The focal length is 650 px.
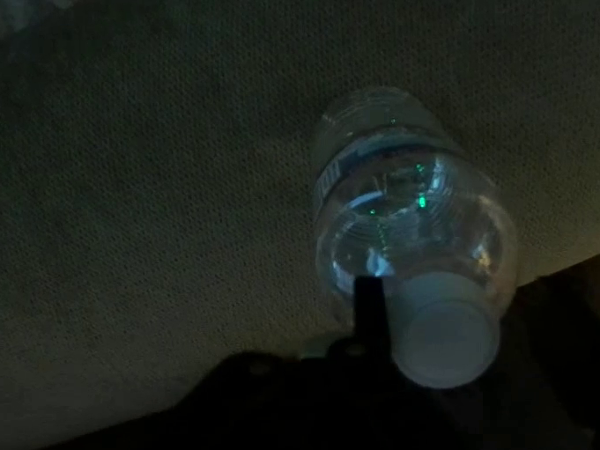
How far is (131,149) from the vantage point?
0.36m

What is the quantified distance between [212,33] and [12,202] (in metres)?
0.15

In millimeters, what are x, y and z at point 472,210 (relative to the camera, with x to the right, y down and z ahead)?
(49, -4, 182)

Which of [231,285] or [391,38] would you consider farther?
[231,285]

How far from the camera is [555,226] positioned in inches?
15.03

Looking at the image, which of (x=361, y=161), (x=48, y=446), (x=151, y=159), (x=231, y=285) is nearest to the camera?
(x=361, y=161)

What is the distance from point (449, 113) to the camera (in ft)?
1.10

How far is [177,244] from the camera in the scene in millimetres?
374

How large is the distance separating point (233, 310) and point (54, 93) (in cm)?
15.9

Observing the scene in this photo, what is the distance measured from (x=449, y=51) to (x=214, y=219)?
0.16 m

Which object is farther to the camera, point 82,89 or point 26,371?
point 26,371

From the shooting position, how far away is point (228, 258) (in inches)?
14.92

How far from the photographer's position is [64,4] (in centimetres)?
47.4

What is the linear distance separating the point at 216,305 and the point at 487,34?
21.8 centimetres

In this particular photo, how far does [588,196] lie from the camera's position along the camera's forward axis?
369 mm

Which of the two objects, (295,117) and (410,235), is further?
(295,117)

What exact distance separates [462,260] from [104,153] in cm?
24.6

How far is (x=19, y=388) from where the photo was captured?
422 mm

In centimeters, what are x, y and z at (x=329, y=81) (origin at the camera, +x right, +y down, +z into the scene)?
(1.5, -7.5, 33.7)

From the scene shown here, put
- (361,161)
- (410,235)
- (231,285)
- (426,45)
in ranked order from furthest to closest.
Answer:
1. (231,285)
2. (426,45)
3. (361,161)
4. (410,235)

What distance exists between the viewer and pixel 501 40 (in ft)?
1.06

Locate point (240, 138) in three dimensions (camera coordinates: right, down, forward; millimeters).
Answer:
(-32, -46, 351)

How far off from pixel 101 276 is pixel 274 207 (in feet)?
0.36
